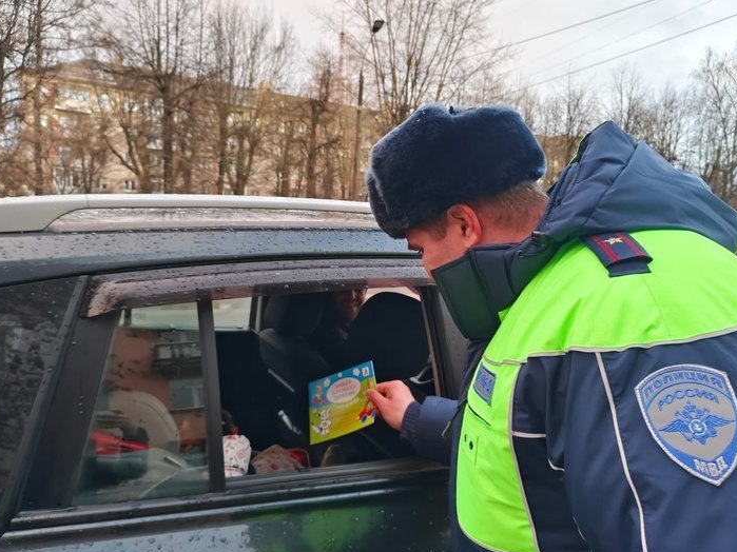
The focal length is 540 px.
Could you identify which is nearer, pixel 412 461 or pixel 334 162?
pixel 412 461

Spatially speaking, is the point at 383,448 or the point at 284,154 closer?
the point at 383,448

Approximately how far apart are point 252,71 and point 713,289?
27871 millimetres

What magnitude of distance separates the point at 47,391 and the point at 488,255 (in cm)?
90

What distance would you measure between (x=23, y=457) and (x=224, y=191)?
2566 centimetres

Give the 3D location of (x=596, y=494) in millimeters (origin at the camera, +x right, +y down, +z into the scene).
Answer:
(289, 278, 685)

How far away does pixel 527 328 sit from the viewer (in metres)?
0.84

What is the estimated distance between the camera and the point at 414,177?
111 cm

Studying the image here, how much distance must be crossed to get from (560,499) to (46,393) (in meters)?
0.96

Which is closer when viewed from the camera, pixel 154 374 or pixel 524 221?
pixel 524 221

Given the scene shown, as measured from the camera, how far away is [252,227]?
1.38 meters

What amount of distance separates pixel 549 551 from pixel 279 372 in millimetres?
1704

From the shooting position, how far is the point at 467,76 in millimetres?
22693

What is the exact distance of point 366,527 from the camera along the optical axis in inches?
48.8

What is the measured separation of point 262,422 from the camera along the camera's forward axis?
6.88 feet

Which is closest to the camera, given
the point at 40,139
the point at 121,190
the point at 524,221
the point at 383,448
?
the point at 524,221

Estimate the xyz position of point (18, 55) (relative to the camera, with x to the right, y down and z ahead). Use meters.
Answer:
(-11.41, -7.20, 17.46)

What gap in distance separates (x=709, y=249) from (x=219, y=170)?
2594cm

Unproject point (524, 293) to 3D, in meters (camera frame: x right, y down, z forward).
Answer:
(0.27, 0.03, 0.94)

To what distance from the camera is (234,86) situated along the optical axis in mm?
25620

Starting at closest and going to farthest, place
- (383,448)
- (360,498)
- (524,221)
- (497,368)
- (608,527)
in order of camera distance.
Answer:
(608,527) < (497,368) < (524,221) < (360,498) < (383,448)

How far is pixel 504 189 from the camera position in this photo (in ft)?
3.54

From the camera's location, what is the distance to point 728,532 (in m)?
0.59
